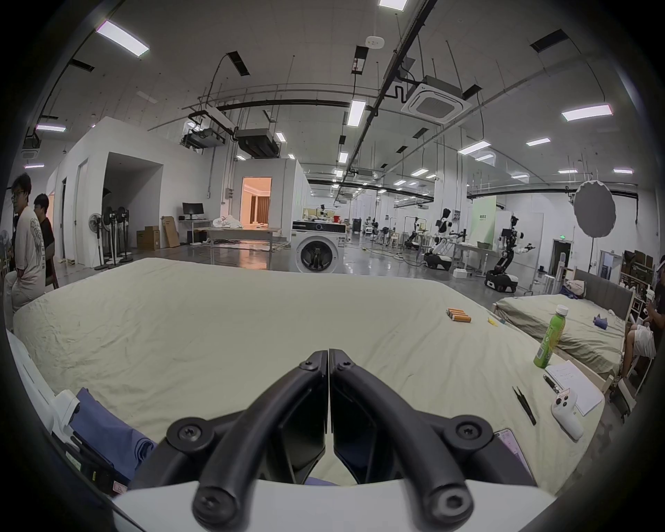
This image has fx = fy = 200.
What's the camera's distance to the point at 218,350? No need to be exact. 0.36 metres
Compute the depth of the point at 212,204 in camera coordinates. No need to be exact. 5.68 metres
is the point at 260,282 further away than 0.45 metres from cam
(Y/N) Y
How much distance separates the camera from the point at 197,190? No need to be exact. 5.25 metres
Next: the point at 233,331 or the point at 164,290, which is closer to the camera? The point at 233,331
Please report the distance between the lens and the point at 486,334. No need to be exact. 0.49 metres
Tell me how far it is between the point at 486,334 and the point at 218,350. No need to be exact. 0.76 metres
